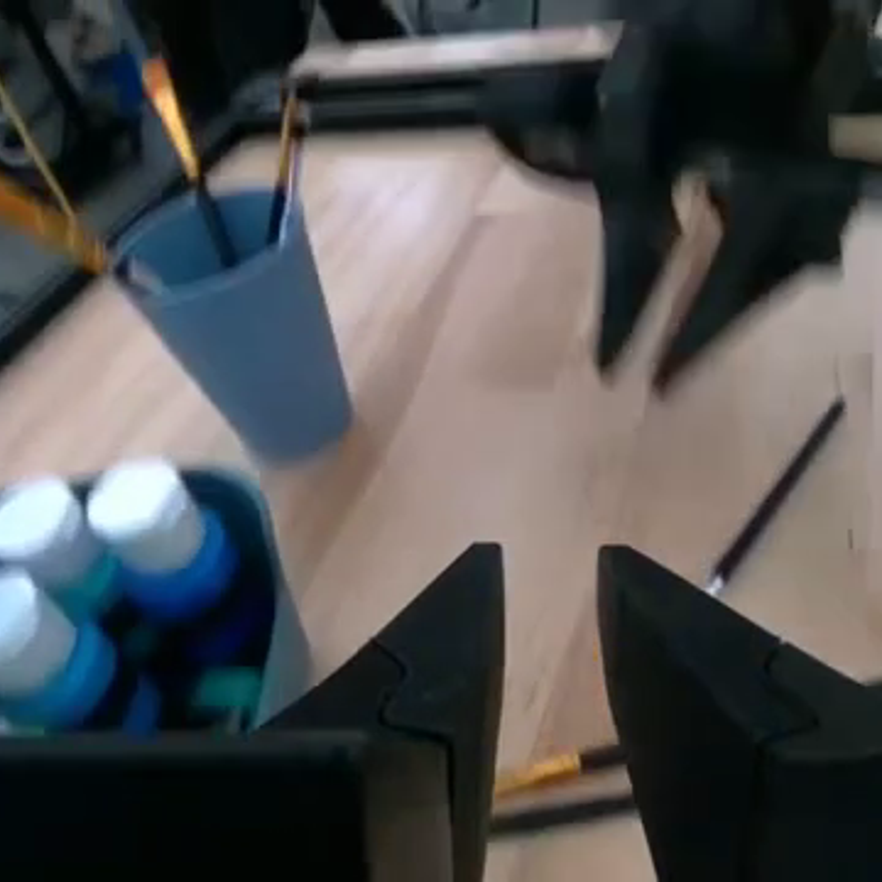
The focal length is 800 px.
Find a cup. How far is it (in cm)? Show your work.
Pixel: (238, 317)
Edges: (166, 346), (325, 306)
Apparent span = √((325 − 166)² + (346 − 306)²) = 164 px
Real span ≈ 6.7 cm
Depth = focal length × real span / apparent span = 800 × 6.7 / 164 = 32.7 cm
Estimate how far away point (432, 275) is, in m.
0.47
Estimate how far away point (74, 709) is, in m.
0.21
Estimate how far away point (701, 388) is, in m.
0.36
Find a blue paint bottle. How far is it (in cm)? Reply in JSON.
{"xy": [42, 660], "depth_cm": 20.5}
